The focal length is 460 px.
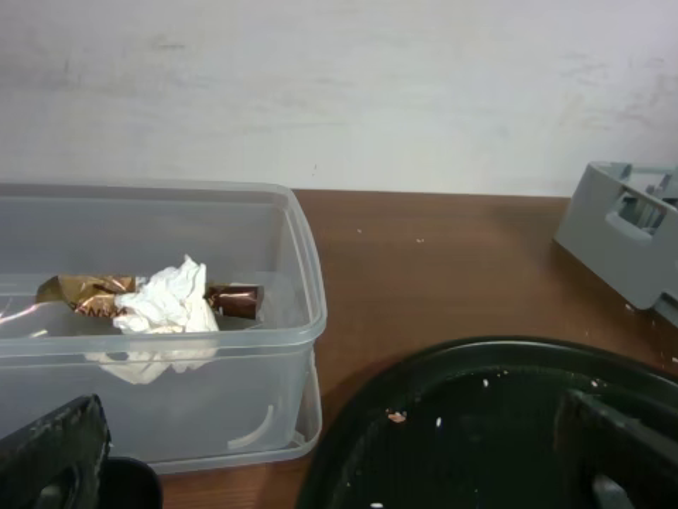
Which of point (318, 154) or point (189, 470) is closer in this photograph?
point (189, 470)

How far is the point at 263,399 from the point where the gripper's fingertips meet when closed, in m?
0.150

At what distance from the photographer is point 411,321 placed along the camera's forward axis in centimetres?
41.0

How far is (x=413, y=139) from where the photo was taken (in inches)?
24.99

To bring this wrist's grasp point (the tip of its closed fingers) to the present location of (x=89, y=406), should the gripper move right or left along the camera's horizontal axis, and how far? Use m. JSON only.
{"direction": "left", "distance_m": 0.047}

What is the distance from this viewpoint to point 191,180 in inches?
23.65

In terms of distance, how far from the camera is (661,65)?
65.6 centimetres

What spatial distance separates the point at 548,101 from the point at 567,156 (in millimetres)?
99

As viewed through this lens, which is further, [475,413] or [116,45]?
[116,45]

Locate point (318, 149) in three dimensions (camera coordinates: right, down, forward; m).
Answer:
(-0.027, -0.141, 0.615)

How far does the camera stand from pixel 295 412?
256 millimetres

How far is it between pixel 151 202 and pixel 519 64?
1.678 ft

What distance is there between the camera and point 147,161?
0.577 metres

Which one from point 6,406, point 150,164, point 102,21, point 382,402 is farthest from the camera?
point 150,164

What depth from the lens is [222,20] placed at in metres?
0.516

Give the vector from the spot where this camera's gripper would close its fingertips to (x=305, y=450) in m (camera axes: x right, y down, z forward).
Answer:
(-0.018, 0.084, 0.181)

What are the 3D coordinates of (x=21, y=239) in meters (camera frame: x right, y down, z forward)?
(-0.249, -0.012, 0.354)

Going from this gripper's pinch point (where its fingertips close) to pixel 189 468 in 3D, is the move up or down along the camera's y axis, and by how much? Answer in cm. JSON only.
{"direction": "down", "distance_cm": 8.6}

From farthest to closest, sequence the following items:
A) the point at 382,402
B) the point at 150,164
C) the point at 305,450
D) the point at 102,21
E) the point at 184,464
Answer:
the point at 150,164
the point at 102,21
the point at 382,402
the point at 305,450
the point at 184,464

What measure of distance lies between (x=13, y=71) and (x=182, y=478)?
49.1 cm

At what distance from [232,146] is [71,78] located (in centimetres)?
19.3

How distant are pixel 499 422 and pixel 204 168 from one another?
0.462 m

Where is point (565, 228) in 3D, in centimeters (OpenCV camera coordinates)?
(28.4, -3.3, 57.6)

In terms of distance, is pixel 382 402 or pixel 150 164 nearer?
pixel 382 402

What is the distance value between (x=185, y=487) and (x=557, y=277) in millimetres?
430

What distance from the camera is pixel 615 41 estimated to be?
624mm

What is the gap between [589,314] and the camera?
453 millimetres
